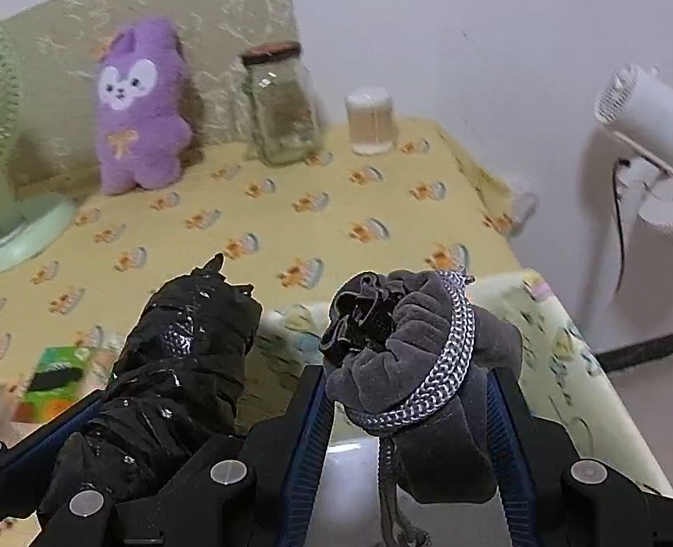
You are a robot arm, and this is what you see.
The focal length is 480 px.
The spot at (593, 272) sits 0.85 m from the camera.
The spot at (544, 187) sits 0.74 m from the camera.
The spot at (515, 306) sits 0.19 m from the camera.
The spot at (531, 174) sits 0.72 m from the camera.
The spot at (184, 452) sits 0.11 m from the camera.
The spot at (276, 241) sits 0.43 m from the camera.
